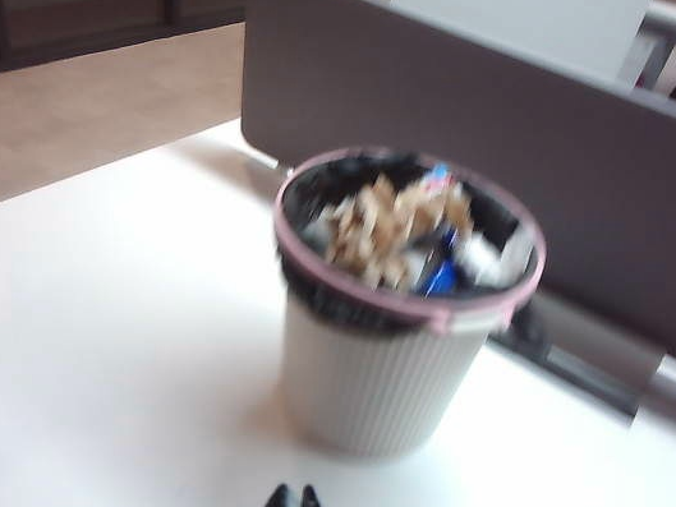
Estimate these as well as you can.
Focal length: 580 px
Question: is the camera less than 600 mm away from the point at (171,185)
Answer: No

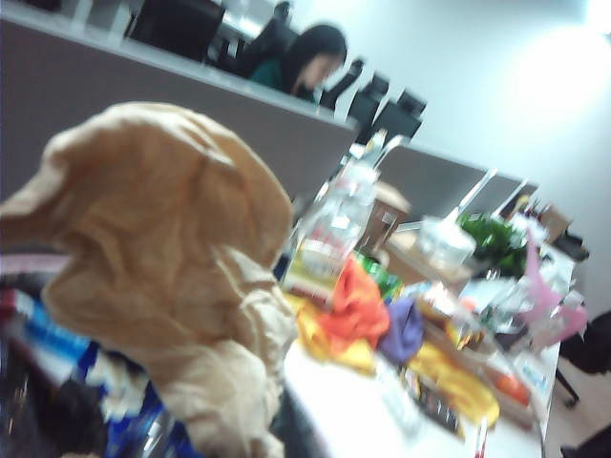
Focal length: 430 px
Question: is the camera less than 3000 mm away from the point at (397,261)
Answer: Yes

